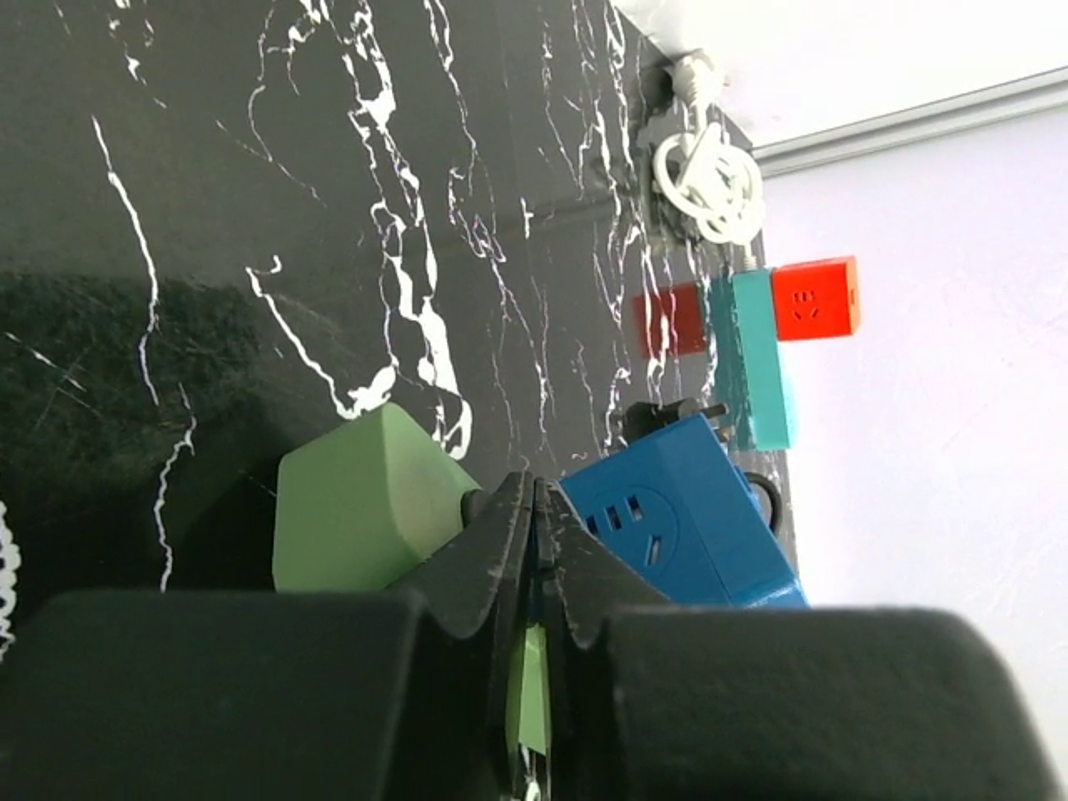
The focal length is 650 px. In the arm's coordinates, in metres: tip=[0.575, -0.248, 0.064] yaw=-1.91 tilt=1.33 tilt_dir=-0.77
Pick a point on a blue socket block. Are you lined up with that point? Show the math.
Blue socket block: pixel (670, 504)
Spot straight below the gripper: (365, 497)
Gap right in the image ≈ 0.027 m
Gap up in the image ≈ -0.002 m
Image right, in the arm's axes = (cos(yaw), sin(yaw)) = (cos(-1.91), sin(-1.91)) = (-0.333, -0.943)
Image up, in the arm's axes = (-sin(yaw), cos(yaw)) = (0.943, -0.333)
Move = gap right · image right + gap up · image up = 0.027 · (-0.333, -0.943) + (-0.002) · (0.943, -0.333) = (-0.011, -0.025) m
Goal = tip + move = (0.575, -0.248) + (-0.011, -0.025) = (0.564, -0.273) m
Length of the move = √((-0.011)² + (-0.025)²) = 0.027 m
Lined up (within 0.02 m)? 0.027 ≥ 0.02, so no
